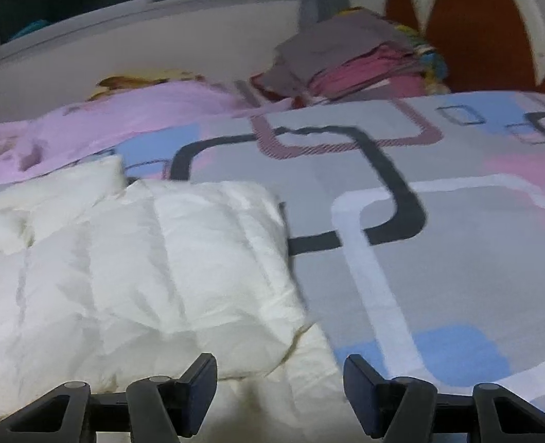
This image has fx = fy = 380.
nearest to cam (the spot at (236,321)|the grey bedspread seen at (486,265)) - the spot at (236,321)
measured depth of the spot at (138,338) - 230 millimetres
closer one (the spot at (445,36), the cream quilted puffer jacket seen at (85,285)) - the cream quilted puffer jacket seen at (85,285)
